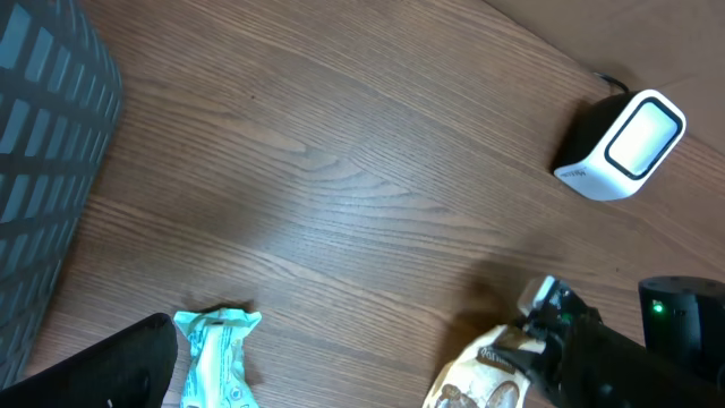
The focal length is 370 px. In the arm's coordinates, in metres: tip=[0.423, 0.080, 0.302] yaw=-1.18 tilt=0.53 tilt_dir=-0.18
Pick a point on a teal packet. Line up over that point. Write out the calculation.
Teal packet: pixel (215, 330)
Spot straight below the gripper: (275, 231)
Gap right in the image ≈ -0.057 m
Gap up in the image ≈ -0.088 m
Image right, in the arm's axes = (cos(yaw), sin(yaw)) = (cos(-1.18), sin(-1.18)) = (0.381, -0.925)
Image up, in the arm's axes = (-sin(yaw), cos(yaw)) = (0.925, 0.381)
Move = gap right · image right + gap up · image up = -0.057 · (0.381, -0.925) + (-0.088) · (0.925, 0.381) = (-0.103, 0.019) m
New position = tip + move = (0.423, 0.080) + (-0.103, 0.019) = (0.320, 0.099) m
Distance to move = √((-0.103)² + 0.019²) = 0.105 m
Already lined up (within 0.02 m)? 0.105 ≥ 0.02, so no
